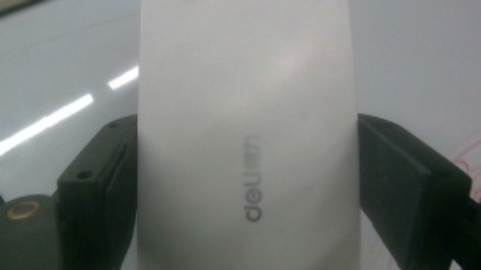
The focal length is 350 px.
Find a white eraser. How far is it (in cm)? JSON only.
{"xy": [248, 229], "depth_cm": 8.7}
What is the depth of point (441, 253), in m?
0.07
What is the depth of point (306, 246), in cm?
8.7
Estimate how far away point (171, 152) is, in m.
0.09
